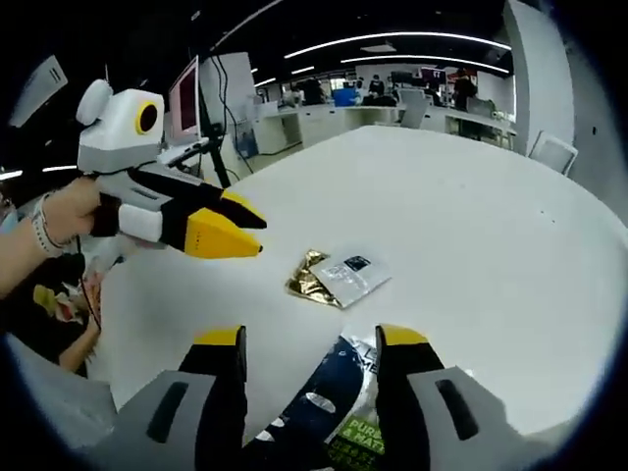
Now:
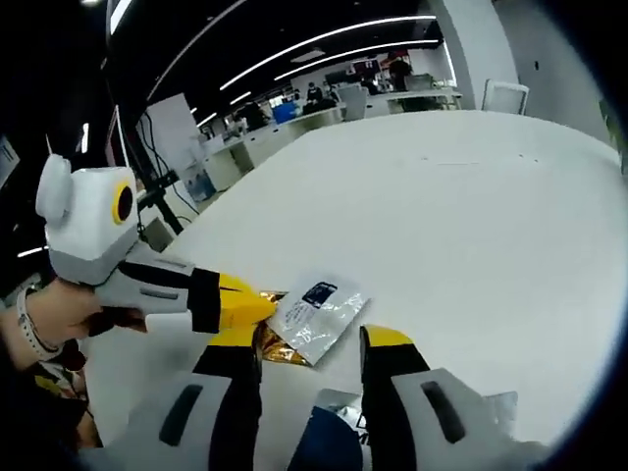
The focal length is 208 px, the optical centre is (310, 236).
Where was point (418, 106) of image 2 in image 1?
[473, 130]
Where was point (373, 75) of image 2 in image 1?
[438, 85]
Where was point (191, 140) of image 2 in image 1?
[247, 99]
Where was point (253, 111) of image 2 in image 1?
[313, 87]
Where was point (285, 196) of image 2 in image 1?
[339, 181]
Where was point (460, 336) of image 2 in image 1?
[446, 318]
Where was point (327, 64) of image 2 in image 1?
[395, 61]
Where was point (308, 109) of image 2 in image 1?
[368, 101]
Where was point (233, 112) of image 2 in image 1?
[292, 82]
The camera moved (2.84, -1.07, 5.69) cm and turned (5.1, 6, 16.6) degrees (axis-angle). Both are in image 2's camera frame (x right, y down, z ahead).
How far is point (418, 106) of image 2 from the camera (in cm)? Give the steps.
Same point in image 1: (473, 130)
Lens distortion: too large to triangulate
Depth ≈ 222.2 cm
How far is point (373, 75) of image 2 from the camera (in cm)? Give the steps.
Same point in image 1: (438, 85)
Lens distortion: too large to triangulate
Depth ≈ 338.6 cm
